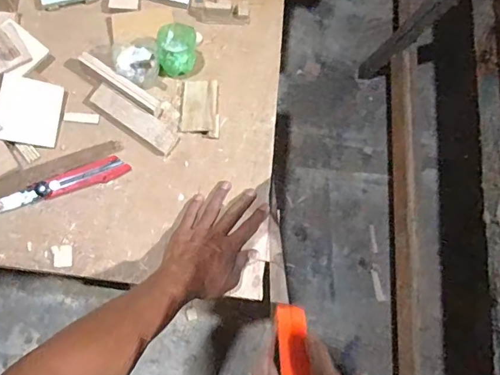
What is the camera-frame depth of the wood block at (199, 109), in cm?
67.2
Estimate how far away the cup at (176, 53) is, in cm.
66.7
